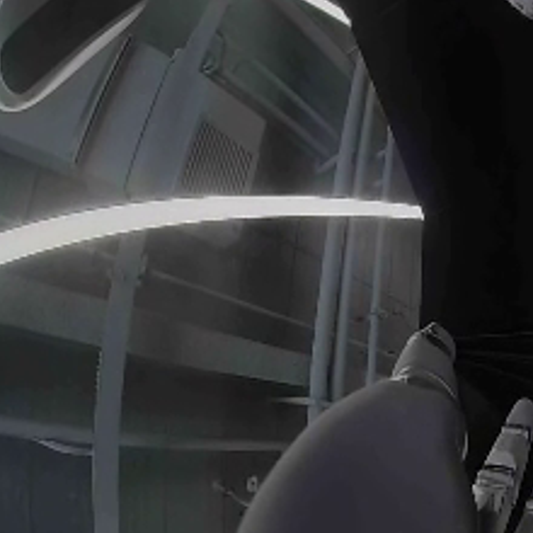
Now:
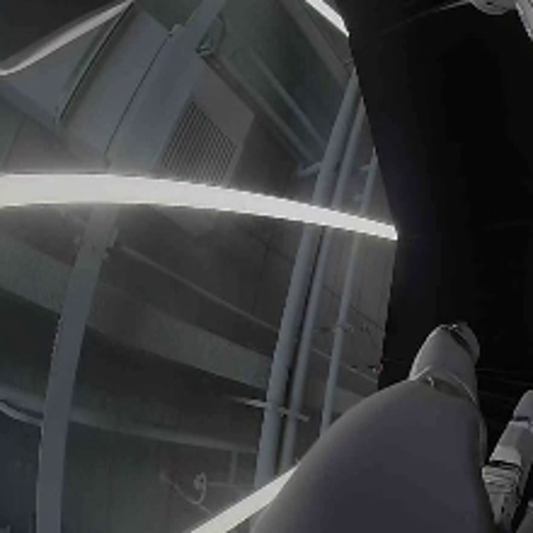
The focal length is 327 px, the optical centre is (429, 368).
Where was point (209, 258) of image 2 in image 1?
[238, 267]
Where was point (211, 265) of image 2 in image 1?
[242, 274]
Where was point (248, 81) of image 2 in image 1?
[255, 89]
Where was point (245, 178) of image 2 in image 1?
[265, 183]
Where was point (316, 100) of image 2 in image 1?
[324, 94]
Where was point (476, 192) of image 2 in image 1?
[498, 156]
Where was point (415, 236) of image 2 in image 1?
[441, 211]
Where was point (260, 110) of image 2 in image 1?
[270, 115]
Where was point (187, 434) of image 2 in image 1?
[235, 442]
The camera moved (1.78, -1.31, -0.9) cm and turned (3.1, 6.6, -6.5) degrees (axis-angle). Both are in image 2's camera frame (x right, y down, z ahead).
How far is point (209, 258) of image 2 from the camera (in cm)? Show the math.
Same point in image 1: (238, 267)
Lens distortion: too large to triangulate
Depth ~ 196.8 cm
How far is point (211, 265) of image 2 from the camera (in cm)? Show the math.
Same point in image 1: (242, 274)
Lens distortion: too large to triangulate
Depth ~ 198.9 cm
